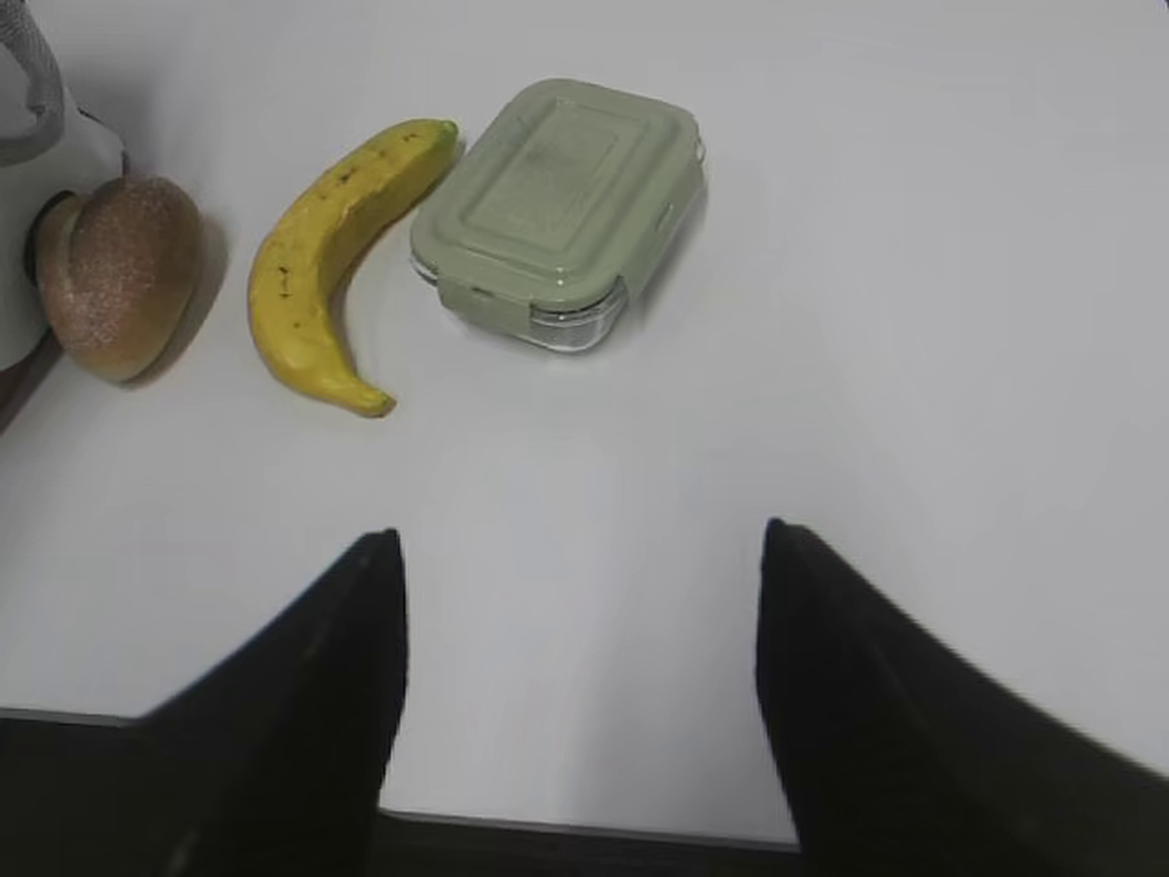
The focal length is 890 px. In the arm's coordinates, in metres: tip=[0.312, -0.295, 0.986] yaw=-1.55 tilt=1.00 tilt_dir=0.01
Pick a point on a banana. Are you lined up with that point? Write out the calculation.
Banana: at (329, 265)
Spot straight below the gripper: (554, 830)
Offset right in the picture ~ -0.112 m
Offset up in the picture ~ 0.252 m
Picture right, in the arm's axes = (cos(yaw), sin(yaw)) = (cos(-1.55), sin(-1.55)) = (0.021, -1.000)
Picture up, in the arm's axes = (-sin(yaw), cos(yaw)) = (1.000, 0.021)
Move = offset right * picture right + offset up * picture up = -0.112 * (0.021, -1.000) + 0.252 * (1.000, 0.021) = (0.250, 0.117) m
Target = tip + move = (0.312, -0.295) + (0.250, 0.117) = (0.562, -0.178) m
Distance to move = sqrt(0.250**2 + 0.117**2) = 0.276 m
Lined up (within 0.02 m)? 0.276 >= 0.02, so no
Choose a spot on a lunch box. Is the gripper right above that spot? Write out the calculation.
Lunch box: at (558, 212)
Spot straight below the gripper: (554, 830)
Offset right in the picture ~ -0.001 m
Offset up in the picture ~ 0.241 m
Picture right, in the arm's axes = (cos(yaw), sin(yaw)) = (cos(-1.55), sin(-1.55)) = (0.021, -1.000)
Picture up, in the arm's axes = (-sin(yaw), cos(yaw)) = (1.000, 0.021)
Move = offset right * picture right + offset up * picture up = -0.001 * (0.021, -1.000) + 0.241 * (1.000, 0.021) = (0.241, 0.006) m
Target = tip + move = (0.312, -0.295) + (0.241, 0.006) = (0.553, -0.289) m
Distance to move = sqrt(0.241**2 + 0.006**2) = 0.241 m
Lined up (within 0.02 m)? 0.241 >= 0.02, so no
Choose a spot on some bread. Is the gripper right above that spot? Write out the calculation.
Bread: at (114, 273)
Spot straight below the gripper: (554, 830)
Offset right in the picture ~ -0.193 m
Offset up in the picture ~ 0.220 m
Picture right, in the arm's axes = (cos(yaw), sin(yaw)) = (cos(-1.55), sin(-1.55)) = (0.021, -1.000)
Picture up, in the arm's axes = (-sin(yaw), cos(yaw)) = (1.000, 0.021)
Move = offset right * picture right + offset up * picture up = -0.193 * (0.021, -1.000) + 0.220 * (1.000, 0.021) = (0.216, 0.198) m
Target = tip + move = (0.312, -0.295) + (0.216, 0.198) = (0.528, -0.097) m
Distance to move = sqrt(0.216**2 + 0.198**2) = 0.293 m
Lined up (within 0.02 m)? 0.293 >= 0.02, so no
